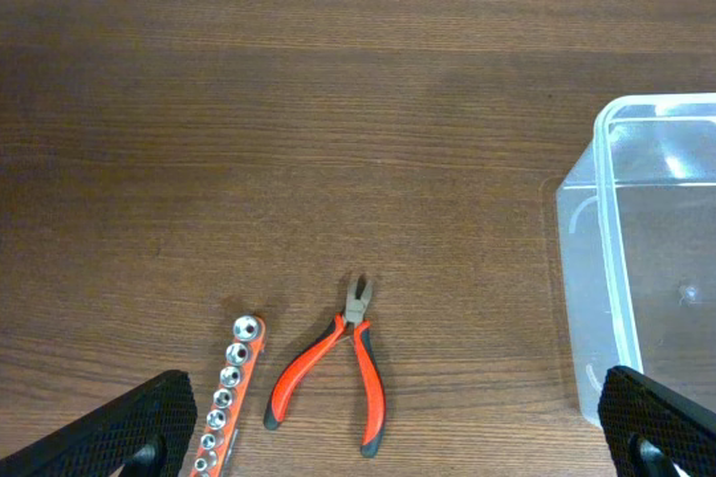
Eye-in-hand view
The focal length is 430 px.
Query: Hey, if someone wanted to slide the container at (692, 187) so it lines up with the gripper, would they push it right or left in the photo?
Result: left
Query: In this image, would the red-handled pliers at (350, 317) be right or left of the orange socket rail at (218, 439)?
Result: right
Query: If the orange socket rail at (218, 439) were slid to the red-handled pliers at (350, 317), which way would it move in the image, down or up?
Result: up
Query: Taking the container at (692, 187) as the starting point, is the red-handled pliers at (350, 317) up or down in the frame?
Result: down
